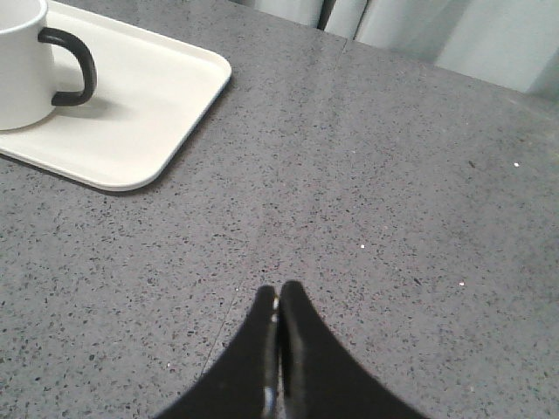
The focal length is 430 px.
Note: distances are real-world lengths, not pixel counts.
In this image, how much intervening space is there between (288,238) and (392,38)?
1.233 feet

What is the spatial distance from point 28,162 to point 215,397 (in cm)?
32.4

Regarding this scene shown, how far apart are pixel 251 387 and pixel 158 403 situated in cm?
19.8

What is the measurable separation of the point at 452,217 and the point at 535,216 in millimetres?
88

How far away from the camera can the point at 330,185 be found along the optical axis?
0.380 m

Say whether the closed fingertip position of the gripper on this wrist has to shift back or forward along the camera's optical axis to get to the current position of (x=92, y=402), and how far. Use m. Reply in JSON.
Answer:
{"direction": "forward", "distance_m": 0.116}

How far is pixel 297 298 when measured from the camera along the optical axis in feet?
0.335

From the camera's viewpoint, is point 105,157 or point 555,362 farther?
point 105,157

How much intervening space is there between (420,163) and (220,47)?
264 mm

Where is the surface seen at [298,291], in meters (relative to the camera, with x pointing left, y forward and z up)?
(-0.005, 0.107, -0.023)

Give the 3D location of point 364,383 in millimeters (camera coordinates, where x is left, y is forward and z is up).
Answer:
(-14, 69, -29)

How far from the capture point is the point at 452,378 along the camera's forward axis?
0.279 m

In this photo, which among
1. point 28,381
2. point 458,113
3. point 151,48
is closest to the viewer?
point 28,381

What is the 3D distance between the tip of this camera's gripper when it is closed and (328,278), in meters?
0.201

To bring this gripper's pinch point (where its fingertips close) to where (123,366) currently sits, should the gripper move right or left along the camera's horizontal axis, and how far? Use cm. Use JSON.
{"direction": "left", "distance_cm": 9.1}

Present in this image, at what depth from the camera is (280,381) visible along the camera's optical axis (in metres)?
0.086

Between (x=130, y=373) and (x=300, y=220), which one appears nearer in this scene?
(x=130, y=373)

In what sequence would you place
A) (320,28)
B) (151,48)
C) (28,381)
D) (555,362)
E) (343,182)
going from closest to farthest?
(28,381) < (555,362) < (343,182) < (151,48) < (320,28)

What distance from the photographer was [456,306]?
0.317 metres

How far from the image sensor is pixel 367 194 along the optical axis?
381 mm

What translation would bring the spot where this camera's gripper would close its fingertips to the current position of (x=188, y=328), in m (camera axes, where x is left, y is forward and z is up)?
(0.058, 0.152, -0.049)

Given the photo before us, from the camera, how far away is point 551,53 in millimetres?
529

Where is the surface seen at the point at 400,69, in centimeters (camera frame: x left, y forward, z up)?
(-15.7, 54.9, 16.5)

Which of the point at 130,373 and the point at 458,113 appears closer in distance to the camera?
the point at 130,373

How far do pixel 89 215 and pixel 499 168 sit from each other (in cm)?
38.7

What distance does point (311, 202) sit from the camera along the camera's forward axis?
361mm

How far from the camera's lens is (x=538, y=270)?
35.6cm
